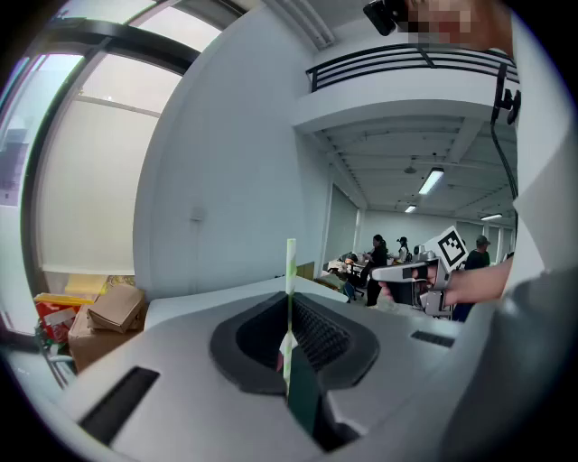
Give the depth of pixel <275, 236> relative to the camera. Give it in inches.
51in
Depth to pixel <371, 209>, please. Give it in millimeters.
4706mm
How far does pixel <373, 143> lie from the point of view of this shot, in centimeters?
161cm
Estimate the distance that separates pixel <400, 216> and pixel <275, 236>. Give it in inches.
204in
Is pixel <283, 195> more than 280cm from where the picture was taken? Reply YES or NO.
NO
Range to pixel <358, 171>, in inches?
106in
